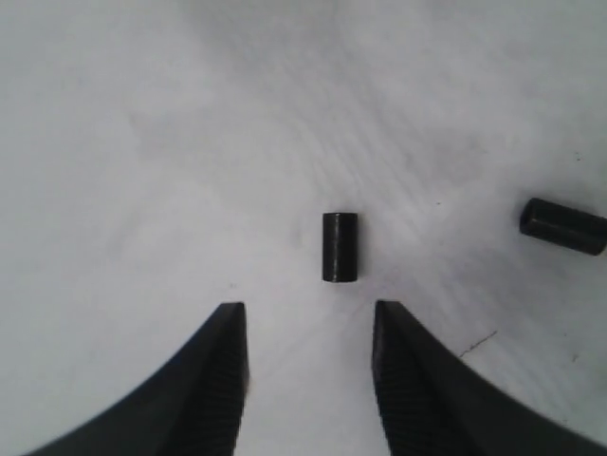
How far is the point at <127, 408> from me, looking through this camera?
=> around 2.8 inches
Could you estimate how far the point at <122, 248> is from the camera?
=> around 10.3 inches
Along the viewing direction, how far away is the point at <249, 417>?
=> around 9.7 inches
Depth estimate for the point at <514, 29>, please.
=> around 9.1 inches
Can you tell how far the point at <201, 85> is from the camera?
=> around 10.1 inches
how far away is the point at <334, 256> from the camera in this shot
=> around 8.9 inches
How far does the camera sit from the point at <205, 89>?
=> around 10.1 inches
